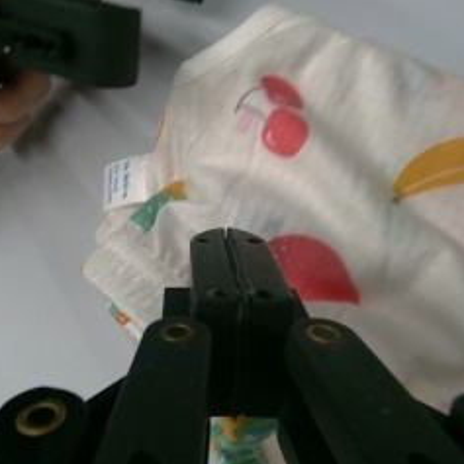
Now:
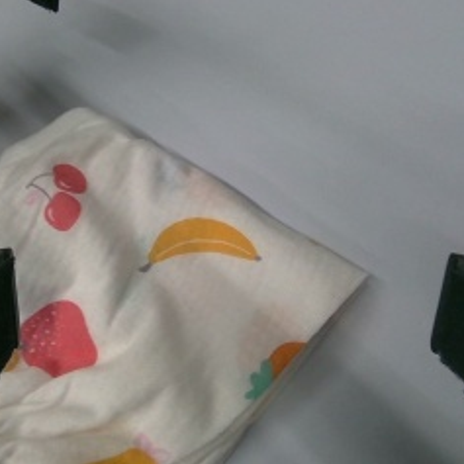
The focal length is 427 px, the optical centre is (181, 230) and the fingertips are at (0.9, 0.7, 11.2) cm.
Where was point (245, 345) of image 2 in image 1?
out of view
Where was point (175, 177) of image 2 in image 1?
[423, 84]
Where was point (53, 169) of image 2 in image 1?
[262, 81]
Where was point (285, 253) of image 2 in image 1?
out of view
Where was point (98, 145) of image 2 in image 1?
[312, 49]
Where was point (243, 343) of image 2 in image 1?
out of view
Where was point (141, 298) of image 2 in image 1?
[403, 239]
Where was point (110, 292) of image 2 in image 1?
[372, 225]
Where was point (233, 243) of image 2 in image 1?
out of view
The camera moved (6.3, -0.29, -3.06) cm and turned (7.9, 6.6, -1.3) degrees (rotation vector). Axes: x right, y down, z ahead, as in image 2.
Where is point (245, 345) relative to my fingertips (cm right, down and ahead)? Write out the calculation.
Same point in image 1: out of view, so can't triangulate
Depth by eye ≈ 13.9 cm
Right of the camera = (x - centre x) * depth / focal length = (245 - 181) * 13.9 / 427 = 2.1 cm
Down from the camera = (y - centre y) * depth / focal length = (345 - 230) * 13.9 / 427 = 3.7 cm
From the fingertips = (right, down, depth) - fingertips = (2.1, 3.7, 13.9) - (0.9, 0.7, 11.2) = (1.2, 3.0, 2.7) cm
Would the fingertips close on that exact spot? no
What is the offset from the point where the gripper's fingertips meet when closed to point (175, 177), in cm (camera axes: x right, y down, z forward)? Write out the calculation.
Same point in image 1: (423, 84)
Lens distortion: small
With the camera's turn undone = (423, 84) rotated by (-7.9, -6.6, 1.3) degrees = (357, 158)
Shift in x = 357 - 175 = 182 px
Pixels from centre = 357 - 181 = 176 px
Depth = (focal length * move right - pixels from centre * move ahead) / shift = (427 * 6.3 - 176 * (-3.06)) / 182 = (2690.1 - (-538.56)) / 182 = 3228.66 / 182 = 17.7 cm
Right of the camera = (x - centre x) * depth / focal length = (175 - 181) * 17.7 / 427 = -0.2 cm
Down from the camera = (y - centre y) * depth / focal length = (177 - 230) * 17.7 / 427 = -2.2 cm
From the fingertips = (right, down, depth) - fingertips = (-0.2, -2.2, 17.7) - (0.9, 0.7, 11.2) = (-1.1, -2.9, 6.5) cm
Would the fingertips close on that exact spot? no
